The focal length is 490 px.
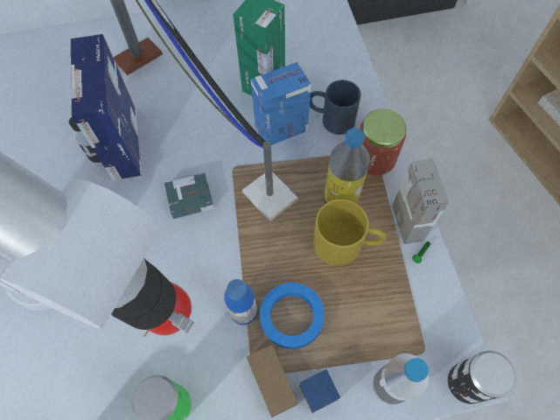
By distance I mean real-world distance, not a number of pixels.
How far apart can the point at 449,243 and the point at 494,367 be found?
3.375 ft

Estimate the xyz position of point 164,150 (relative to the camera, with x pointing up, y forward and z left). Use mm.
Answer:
(123, 1033, 240)

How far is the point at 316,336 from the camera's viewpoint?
2.761ft

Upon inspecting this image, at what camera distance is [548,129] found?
1679mm

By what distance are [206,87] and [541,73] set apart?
1.397 m

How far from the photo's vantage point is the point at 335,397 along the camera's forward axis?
774 mm

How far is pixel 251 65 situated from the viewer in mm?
1000

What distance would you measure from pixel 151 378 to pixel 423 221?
19.80 inches

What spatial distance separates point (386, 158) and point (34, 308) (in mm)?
690

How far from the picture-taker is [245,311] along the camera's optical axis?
2.597 ft

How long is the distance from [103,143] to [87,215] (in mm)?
491

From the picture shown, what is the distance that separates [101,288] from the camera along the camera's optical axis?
43.6 cm

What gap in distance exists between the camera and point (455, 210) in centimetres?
176.1

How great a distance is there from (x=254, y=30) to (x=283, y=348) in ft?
1.884

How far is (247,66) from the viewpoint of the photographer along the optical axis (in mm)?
1010

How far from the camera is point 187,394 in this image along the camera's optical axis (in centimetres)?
80.1

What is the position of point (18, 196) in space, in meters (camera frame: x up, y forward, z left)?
(0.011, 0.419, 0.220)

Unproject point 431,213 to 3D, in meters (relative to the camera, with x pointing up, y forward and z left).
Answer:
(-0.005, 0.818, -0.252)
